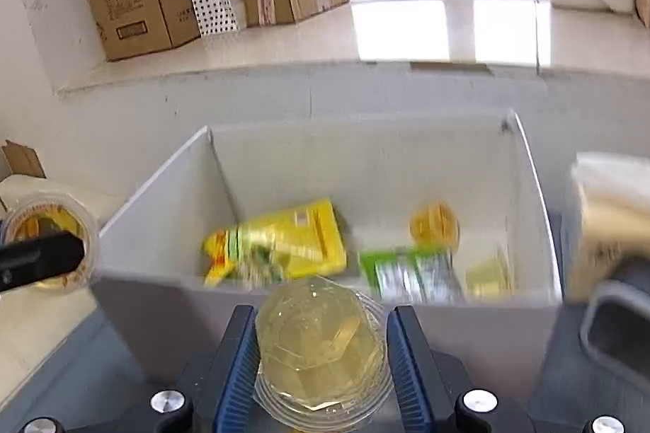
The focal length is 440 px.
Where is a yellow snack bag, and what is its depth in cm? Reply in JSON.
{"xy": [298, 243], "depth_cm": 36.9}
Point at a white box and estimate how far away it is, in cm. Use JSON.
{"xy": [377, 166], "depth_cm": 38.3}
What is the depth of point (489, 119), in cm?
33.2
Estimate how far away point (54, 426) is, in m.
0.065
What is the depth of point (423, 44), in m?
0.506
